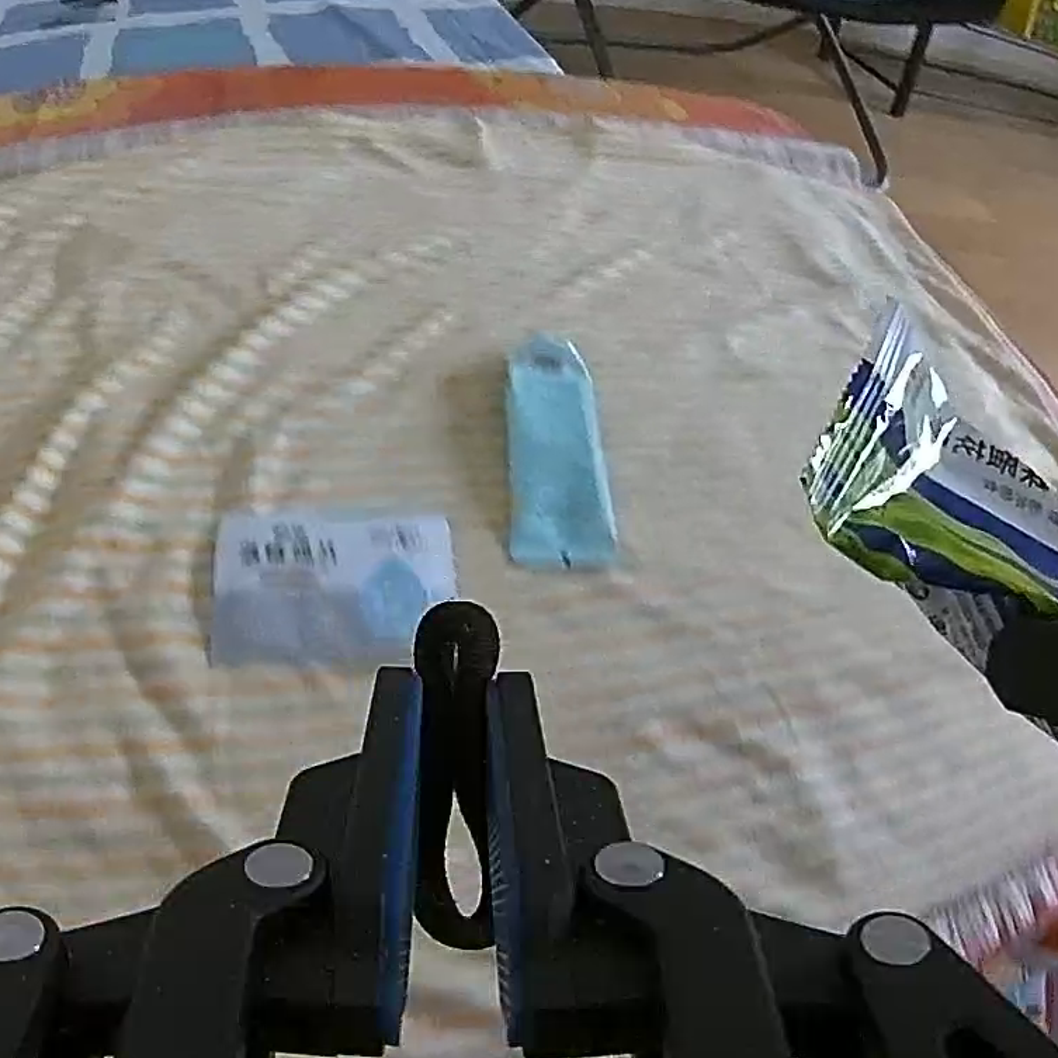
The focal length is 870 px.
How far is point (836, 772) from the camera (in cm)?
24.6
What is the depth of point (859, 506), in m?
0.139
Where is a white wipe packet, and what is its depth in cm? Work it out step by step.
Location: (336, 585)
Endpoints: (211, 585), (455, 595)
Size in the image = √((455 - 211)² + (595 - 585)²) = 244 px
True size ≈ 7.7 cm
Distance from the camera = focal length · true size / size in the image = 870 · 7.7 / 244 = 27.5 cm
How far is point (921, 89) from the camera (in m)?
1.694
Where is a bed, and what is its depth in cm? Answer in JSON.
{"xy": [727, 772], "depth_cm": 24.4}
